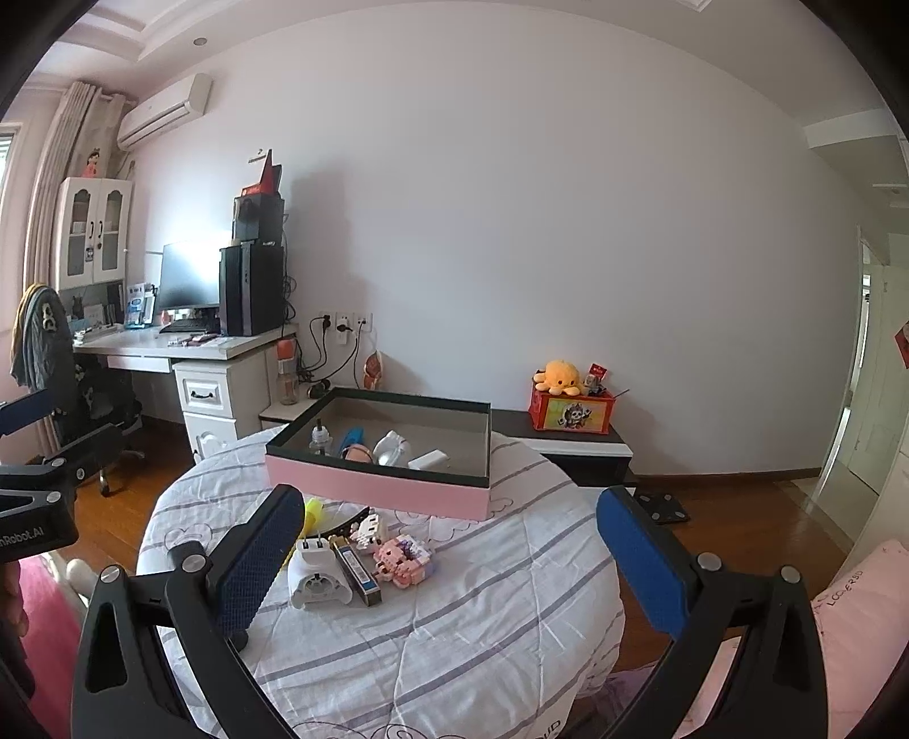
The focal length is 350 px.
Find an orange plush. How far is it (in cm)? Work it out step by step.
Pixel: (560, 378)
Opposite edges: (557, 360), (557, 395)
Size in pixels = 395 - 360 = 35 px
Actual size ≈ 13.7 cm
Distance = focal length * actual size / size in pixels = 350 * 13.7 / 35 = 137.0 cm
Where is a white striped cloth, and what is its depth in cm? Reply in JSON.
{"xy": [512, 630], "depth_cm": 23.5}
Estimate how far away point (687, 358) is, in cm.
143.2
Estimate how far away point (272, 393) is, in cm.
132.3
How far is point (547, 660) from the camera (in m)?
0.203
